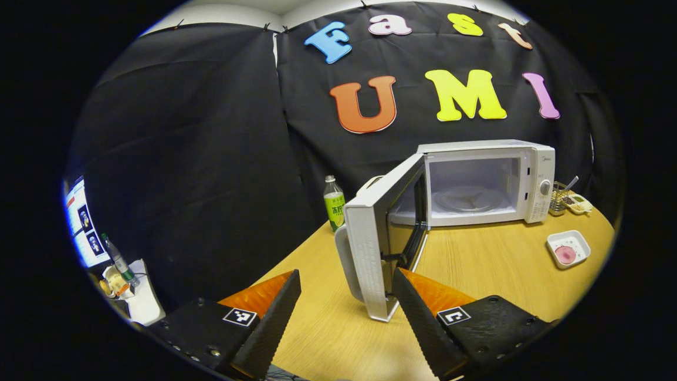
Q: Is the spot at pixel column 406, row 110 farther from the camera than the microwave at pixel column 482, row 179, or is it the other way around?
A: the spot at pixel column 406, row 110
Q: Report the depth value at the spot at pixel column 408, row 281. Roughly is fine.
A: 11 cm
Q: Can you tell how far the spot at pixel column 312, row 206 is from the camera? Roughly is fine.
A: 95 cm
Q: From where the camera sits, does the spot at pixel column 295, row 215 lie nearer than the spot at pixel column 443, row 261?
A: no
